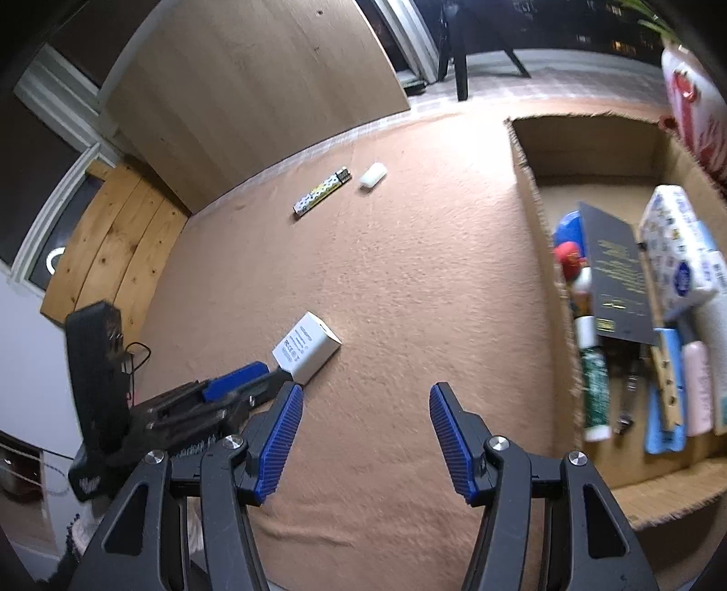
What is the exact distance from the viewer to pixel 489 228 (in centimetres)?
20.2

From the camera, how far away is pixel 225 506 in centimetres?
4.9

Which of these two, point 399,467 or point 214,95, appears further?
point 214,95

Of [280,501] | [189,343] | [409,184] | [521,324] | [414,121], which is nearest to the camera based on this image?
[521,324]

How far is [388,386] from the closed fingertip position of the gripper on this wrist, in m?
0.066

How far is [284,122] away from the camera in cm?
37.5

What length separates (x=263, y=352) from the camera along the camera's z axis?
26.3cm

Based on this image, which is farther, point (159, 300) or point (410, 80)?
point (159, 300)

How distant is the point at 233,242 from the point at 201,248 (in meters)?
0.121

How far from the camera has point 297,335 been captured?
217mm

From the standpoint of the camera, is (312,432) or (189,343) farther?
(189,343)

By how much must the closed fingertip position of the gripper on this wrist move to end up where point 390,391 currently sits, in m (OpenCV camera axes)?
(0.017, 0.016, 0.061)

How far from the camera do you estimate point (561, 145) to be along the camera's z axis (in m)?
0.155

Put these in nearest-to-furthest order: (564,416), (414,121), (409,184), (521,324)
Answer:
(564,416), (521,324), (409,184), (414,121)

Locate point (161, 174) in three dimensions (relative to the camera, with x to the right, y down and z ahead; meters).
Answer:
(-0.478, -0.332, 0.471)

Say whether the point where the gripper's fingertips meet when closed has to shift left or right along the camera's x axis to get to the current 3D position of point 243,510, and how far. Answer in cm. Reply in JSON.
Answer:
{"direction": "left", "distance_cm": 3.2}

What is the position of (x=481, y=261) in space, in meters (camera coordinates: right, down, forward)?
(0.088, -0.041, 0.195)

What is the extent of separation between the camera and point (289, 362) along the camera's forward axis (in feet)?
0.688

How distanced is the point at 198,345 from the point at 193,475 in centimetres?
31.6

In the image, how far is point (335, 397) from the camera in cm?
20.8

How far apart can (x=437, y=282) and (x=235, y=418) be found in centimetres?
16.6

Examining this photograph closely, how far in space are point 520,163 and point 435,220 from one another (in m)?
0.098

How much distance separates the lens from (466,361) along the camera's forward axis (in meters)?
0.174

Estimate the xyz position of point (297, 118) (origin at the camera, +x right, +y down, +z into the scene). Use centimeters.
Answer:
(-11.1, -32.4, 37.0)

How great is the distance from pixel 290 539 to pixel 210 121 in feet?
2.030

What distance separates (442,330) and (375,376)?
58mm

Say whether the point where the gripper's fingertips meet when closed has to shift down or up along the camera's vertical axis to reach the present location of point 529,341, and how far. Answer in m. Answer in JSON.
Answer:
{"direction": "up", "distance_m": 0.020}
